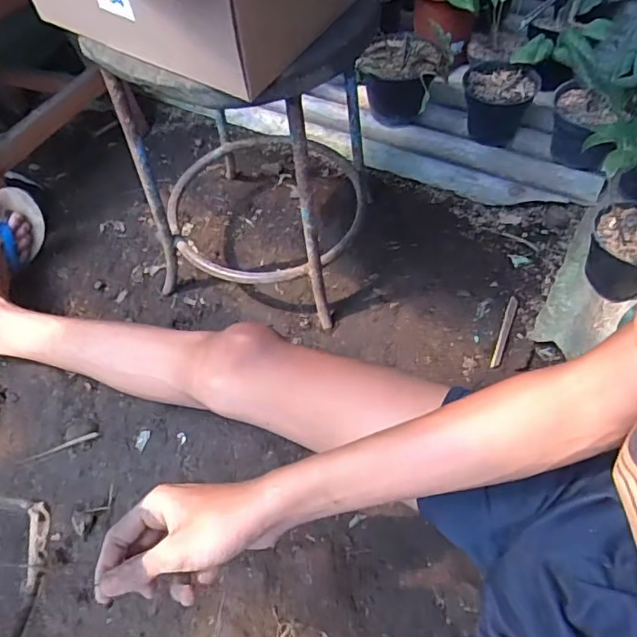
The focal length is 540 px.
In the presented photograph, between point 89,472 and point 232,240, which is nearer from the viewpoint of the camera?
point 89,472

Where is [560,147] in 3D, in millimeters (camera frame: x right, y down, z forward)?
(409, -289, 904)

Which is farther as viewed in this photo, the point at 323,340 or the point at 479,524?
the point at 323,340

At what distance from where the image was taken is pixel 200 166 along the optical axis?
882 mm

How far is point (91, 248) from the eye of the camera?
93.4cm

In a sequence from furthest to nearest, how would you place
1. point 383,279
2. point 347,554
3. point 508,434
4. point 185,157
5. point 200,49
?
point 185,157
point 383,279
point 347,554
point 200,49
point 508,434

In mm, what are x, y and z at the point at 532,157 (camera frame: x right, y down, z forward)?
(382, -287, 951)

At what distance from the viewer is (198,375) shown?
23.68 inches

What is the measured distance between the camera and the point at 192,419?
740 millimetres

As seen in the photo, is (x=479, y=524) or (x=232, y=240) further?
(x=232, y=240)

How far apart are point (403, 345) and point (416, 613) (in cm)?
34.7

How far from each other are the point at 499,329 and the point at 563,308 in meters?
0.091

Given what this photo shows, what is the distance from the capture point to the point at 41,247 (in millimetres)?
910

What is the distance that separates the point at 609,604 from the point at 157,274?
0.736m

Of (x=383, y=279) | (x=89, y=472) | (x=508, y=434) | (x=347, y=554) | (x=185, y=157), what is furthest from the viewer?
(x=185, y=157)

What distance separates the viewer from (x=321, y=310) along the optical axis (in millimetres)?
788

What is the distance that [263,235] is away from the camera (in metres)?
0.921

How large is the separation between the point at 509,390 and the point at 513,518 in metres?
0.144

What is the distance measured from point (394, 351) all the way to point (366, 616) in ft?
1.130

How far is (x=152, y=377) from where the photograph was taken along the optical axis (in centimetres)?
65.3

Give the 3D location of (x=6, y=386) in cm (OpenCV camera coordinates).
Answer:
(-44.9, 9.8, 78.9)

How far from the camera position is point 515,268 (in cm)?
84.2

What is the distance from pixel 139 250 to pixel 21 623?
684mm
